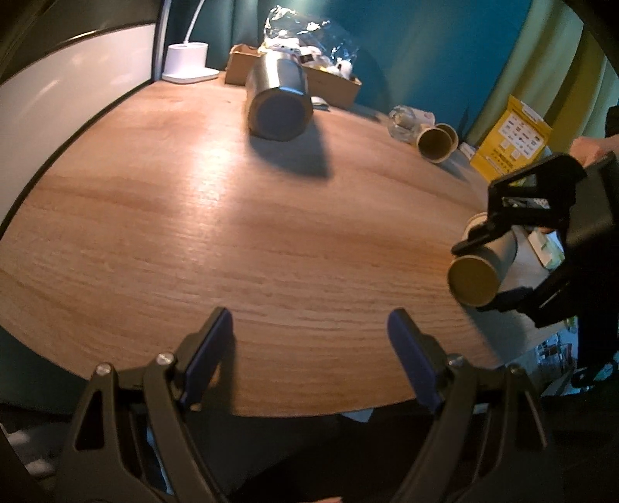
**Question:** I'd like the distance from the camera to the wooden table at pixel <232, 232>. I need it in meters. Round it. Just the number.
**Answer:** 0.16

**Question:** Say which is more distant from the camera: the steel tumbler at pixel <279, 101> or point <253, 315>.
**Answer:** steel tumbler at pixel <279, 101>

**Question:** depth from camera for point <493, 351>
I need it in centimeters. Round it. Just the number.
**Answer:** 17

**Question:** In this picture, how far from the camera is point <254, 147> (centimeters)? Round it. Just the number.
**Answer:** 23

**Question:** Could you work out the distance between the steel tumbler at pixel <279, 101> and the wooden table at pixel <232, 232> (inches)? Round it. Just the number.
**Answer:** 6

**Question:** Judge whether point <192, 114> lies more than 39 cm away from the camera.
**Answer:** No.

